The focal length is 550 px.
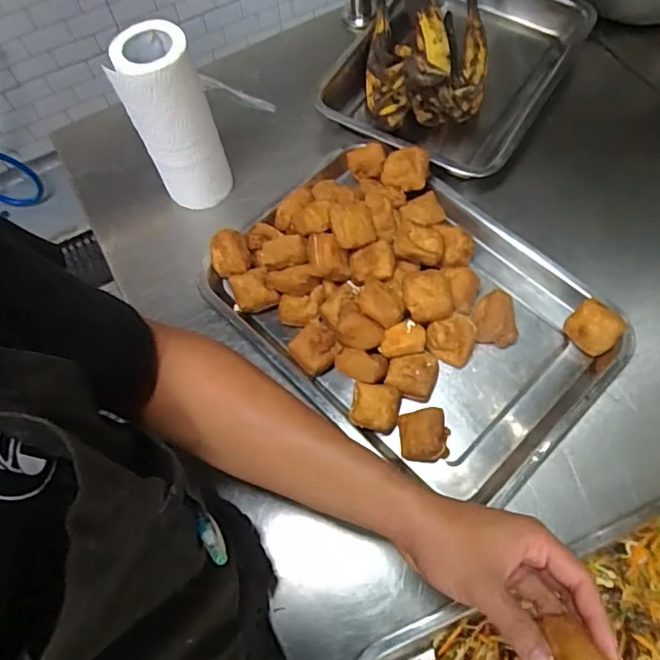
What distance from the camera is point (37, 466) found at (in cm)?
24.5

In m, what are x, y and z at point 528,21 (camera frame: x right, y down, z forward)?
(0.295, -0.458, 0.820)

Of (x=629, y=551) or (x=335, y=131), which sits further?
(x=335, y=131)

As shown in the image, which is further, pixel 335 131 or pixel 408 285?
pixel 335 131

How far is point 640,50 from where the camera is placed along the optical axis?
0.798 meters

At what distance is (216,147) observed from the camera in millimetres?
669

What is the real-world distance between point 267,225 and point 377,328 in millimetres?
199

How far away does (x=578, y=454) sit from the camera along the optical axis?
557 millimetres

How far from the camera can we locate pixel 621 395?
0.581 meters

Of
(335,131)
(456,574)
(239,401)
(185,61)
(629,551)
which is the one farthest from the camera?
(335,131)

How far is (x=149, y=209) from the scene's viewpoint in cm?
75.5

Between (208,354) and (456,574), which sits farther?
(208,354)

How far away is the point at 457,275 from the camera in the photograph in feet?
1.985

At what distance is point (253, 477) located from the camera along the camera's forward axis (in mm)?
421

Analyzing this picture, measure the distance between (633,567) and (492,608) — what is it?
0.781 ft

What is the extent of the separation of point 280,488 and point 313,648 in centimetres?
19.1

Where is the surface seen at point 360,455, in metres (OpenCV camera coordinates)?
(0.022, 0.090, 0.393)

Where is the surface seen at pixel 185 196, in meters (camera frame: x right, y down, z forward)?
(-0.184, -0.170, 0.705)

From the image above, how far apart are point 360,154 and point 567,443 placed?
0.409 meters

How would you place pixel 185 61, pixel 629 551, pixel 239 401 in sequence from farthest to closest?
1. pixel 185 61
2. pixel 629 551
3. pixel 239 401

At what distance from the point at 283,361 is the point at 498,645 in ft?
1.093

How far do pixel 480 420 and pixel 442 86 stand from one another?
1.186 feet

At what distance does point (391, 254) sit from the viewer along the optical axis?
2.007 ft
